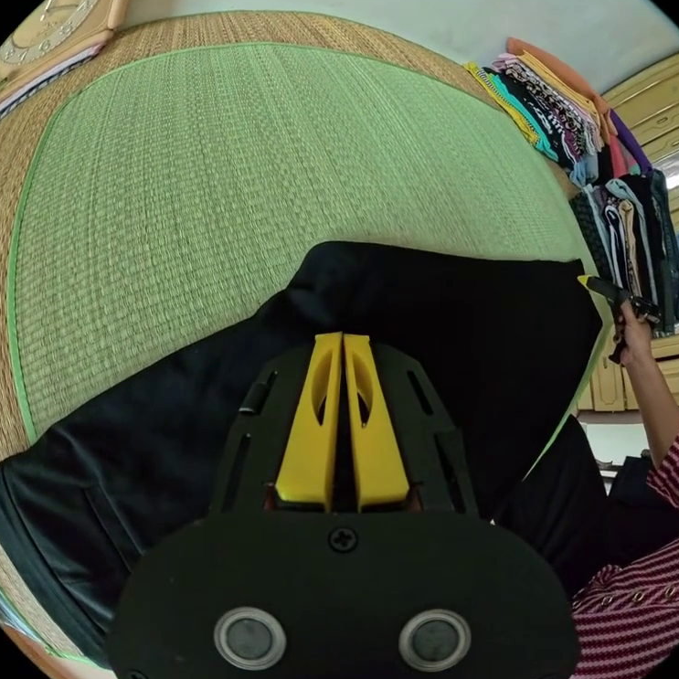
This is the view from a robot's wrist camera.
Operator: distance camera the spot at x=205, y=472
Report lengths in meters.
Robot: 0.131
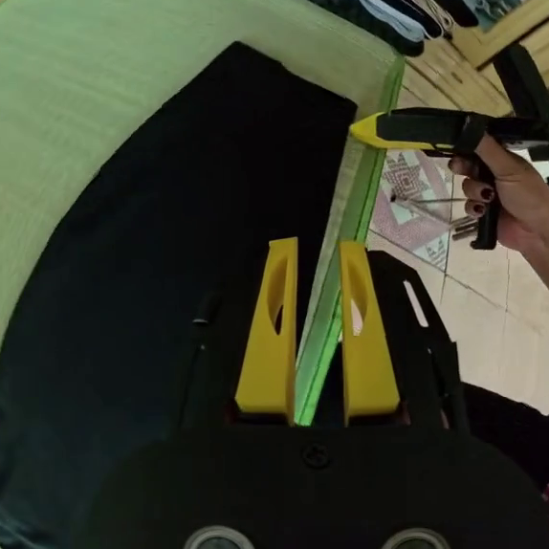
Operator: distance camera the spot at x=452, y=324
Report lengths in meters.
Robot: 1.020
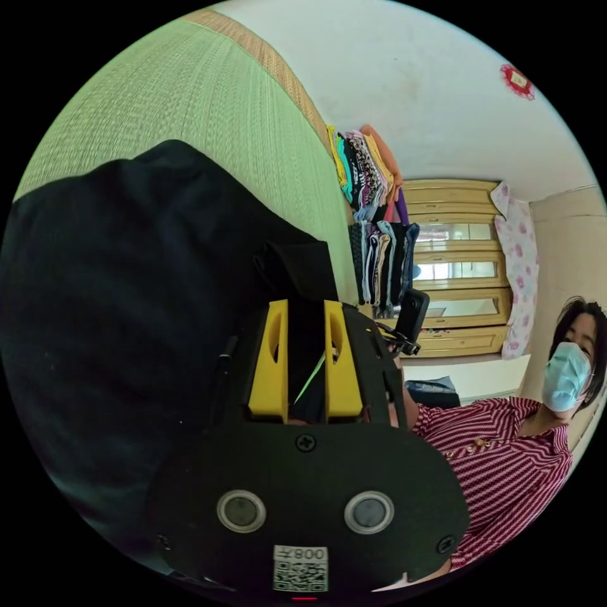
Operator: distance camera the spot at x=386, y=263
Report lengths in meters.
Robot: 0.733
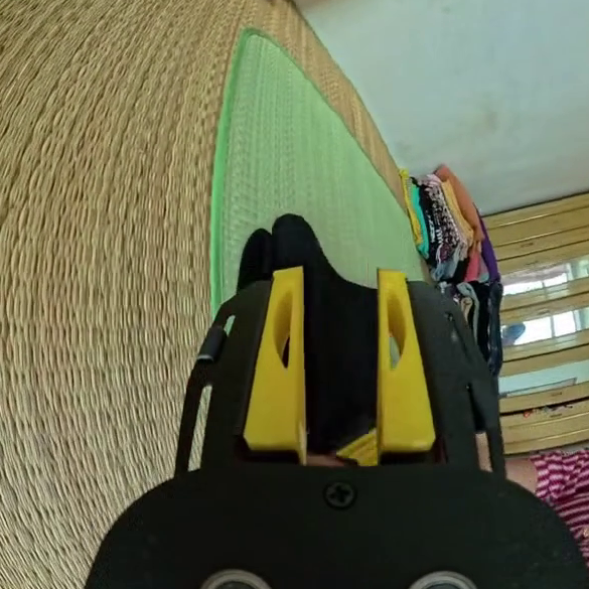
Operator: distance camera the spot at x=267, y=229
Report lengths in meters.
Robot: 0.297
